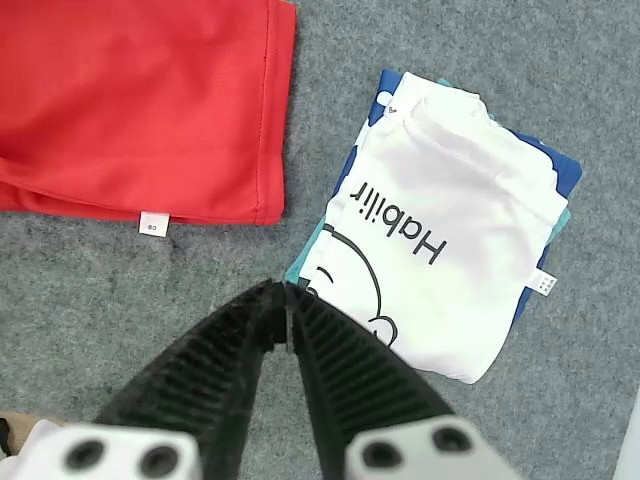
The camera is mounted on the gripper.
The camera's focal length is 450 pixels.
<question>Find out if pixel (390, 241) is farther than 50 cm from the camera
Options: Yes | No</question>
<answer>No</answer>
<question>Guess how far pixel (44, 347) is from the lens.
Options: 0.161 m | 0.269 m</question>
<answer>0.269 m</answer>
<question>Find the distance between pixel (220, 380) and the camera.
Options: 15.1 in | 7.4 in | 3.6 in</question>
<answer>3.6 in</answer>
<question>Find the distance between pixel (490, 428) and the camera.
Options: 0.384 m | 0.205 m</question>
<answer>0.384 m</answer>
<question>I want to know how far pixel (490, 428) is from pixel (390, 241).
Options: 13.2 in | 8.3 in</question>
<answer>8.3 in</answer>
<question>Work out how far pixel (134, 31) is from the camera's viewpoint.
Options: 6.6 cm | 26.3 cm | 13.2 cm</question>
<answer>26.3 cm</answer>
